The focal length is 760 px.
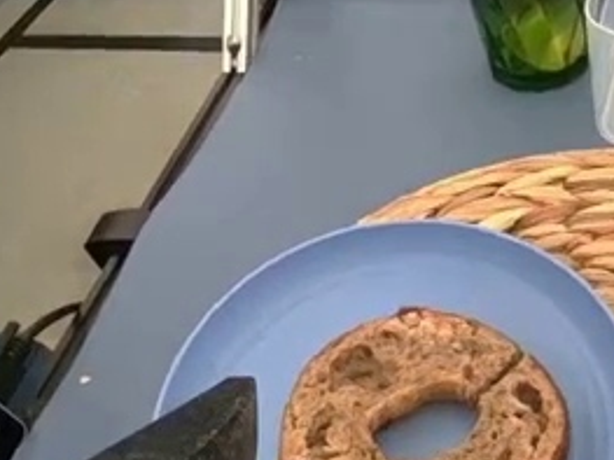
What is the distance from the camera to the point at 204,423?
87mm

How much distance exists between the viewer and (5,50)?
8.007 feet

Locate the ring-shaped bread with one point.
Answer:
[423,426]

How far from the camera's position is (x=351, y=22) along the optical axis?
0.563 m

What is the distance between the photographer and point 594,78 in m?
0.391

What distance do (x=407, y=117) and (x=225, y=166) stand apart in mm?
118

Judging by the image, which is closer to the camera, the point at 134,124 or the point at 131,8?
the point at 134,124

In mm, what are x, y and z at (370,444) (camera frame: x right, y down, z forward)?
(25, 84, 291)

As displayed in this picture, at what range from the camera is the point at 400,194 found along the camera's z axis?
42.7 cm

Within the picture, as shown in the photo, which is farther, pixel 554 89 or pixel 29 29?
pixel 29 29

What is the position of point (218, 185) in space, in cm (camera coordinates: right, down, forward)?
(-5.4, -2.7, 47.4)

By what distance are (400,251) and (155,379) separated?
141 millimetres

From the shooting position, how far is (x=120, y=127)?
198.0 centimetres

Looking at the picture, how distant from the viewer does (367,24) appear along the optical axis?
55.5cm

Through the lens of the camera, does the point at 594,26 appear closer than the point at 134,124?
Yes

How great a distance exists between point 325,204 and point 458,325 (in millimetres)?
147

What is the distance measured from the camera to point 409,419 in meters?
0.305

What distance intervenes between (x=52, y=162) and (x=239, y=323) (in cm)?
171.5
